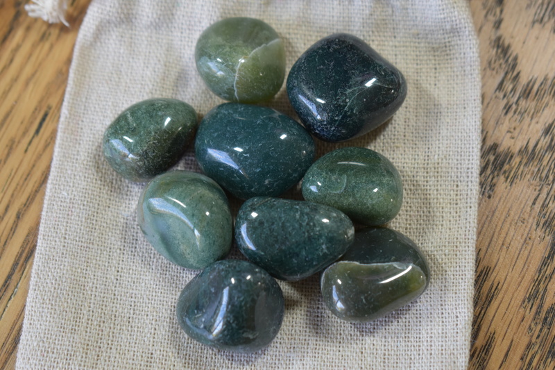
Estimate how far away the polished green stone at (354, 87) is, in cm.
30.6
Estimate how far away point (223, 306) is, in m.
0.277
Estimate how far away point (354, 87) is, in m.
0.295
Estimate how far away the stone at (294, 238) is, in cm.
29.4
